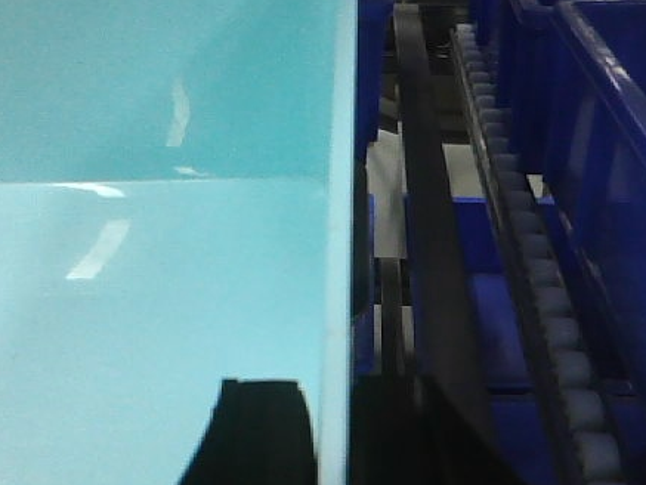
Q: Tell me how far into the scene the spot at <399, 476> sits, measured from the camera. Roughly is fine.
A: ~9 centimetres
Q: Tell me how far into the scene the spot at <268, 345> sits, measured from the camera. Roughly is fine.
A: ~23 centimetres
Q: Tell me how far into the scene the spot at <62, 336> sits, measured from the camera. Roughly is fine.
A: ~23 centimetres
Q: Tell me how far into the scene the spot at <269, 441> sits, measured from the camera. Roughly is fine.
A: ~10 centimetres
Q: Tell me how far into the scene the spot at <612, 244> sits, measured from the camera. Roughly is fine.
A: ~50 centimetres
Q: Tell me how far into the scene the spot at <212, 380> sits, measured from the camera. Roughly is fine.
A: ~23 centimetres
Q: Tell me how far into the scene the spot at <139, 414> sits, measured from the camera. Roughly is fine.
A: ~24 centimetres
Q: Now find how far the spot at <212, 380> is from the spot at <612, 244>. Roughly is fine.
A: ~36 centimetres
